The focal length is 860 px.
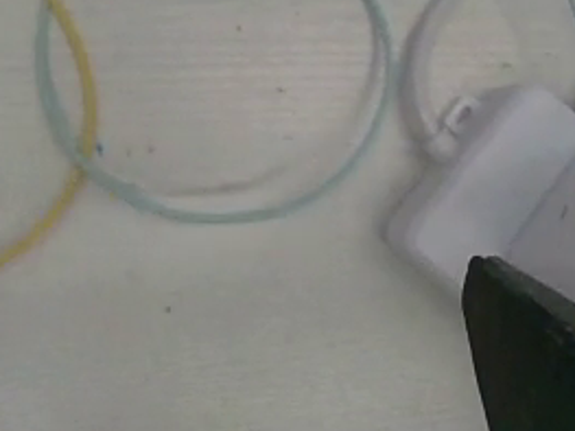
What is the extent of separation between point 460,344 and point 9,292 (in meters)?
0.170

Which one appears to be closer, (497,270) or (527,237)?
(497,270)

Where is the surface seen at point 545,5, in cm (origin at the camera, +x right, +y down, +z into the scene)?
(10.2, -8.3, 33.3)

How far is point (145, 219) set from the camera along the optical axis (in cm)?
31.1

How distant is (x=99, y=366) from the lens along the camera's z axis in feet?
1.023

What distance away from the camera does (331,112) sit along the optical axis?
32.0 cm

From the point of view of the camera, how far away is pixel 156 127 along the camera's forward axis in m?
0.309

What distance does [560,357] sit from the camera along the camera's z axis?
10.7 centimetres

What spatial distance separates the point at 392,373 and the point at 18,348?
0.454 feet

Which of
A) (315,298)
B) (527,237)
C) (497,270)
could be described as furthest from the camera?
(315,298)

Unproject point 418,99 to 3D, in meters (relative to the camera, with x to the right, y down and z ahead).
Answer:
(0.050, -0.045, 0.326)

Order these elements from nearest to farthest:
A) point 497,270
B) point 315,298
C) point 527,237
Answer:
point 497,270, point 527,237, point 315,298

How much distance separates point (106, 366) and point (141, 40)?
118 millimetres

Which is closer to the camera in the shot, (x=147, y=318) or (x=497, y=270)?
(x=497, y=270)

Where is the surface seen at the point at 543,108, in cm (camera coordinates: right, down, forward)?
(9.3, -3.9, 31.0)

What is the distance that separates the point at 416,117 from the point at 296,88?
48 millimetres

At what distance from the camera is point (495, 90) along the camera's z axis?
331 mm

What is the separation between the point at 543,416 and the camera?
11.3 cm

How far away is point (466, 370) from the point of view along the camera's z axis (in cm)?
33.7

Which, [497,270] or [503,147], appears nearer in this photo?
[497,270]

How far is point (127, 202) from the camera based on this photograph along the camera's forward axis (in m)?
0.309

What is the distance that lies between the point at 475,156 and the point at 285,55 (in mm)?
79

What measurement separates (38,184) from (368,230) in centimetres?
12.3
